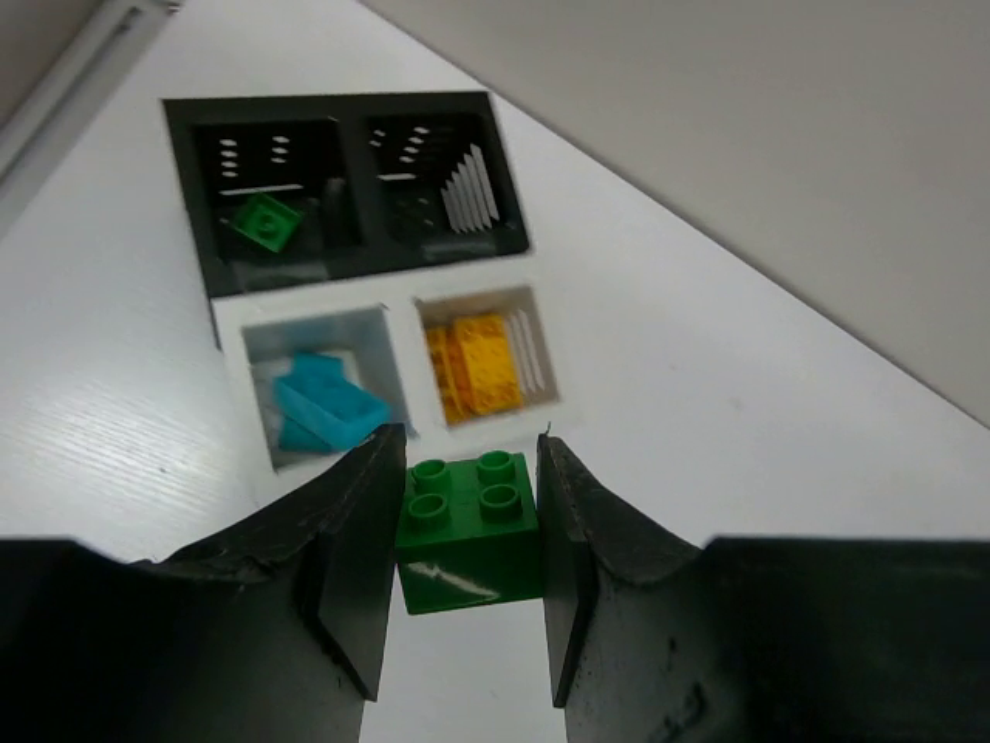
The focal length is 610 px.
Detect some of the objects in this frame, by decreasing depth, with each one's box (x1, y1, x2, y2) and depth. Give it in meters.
1. orange toy block: [449, 314, 523, 415], 0.402 m
2. blue toy block: [291, 353, 345, 378], 0.351 m
3. black plastic bin: [164, 93, 529, 297], 0.343 m
4. blue toy block: [278, 416, 333, 454], 0.328 m
5. blue toy block: [274, 375, 390, 450], 0.326 m

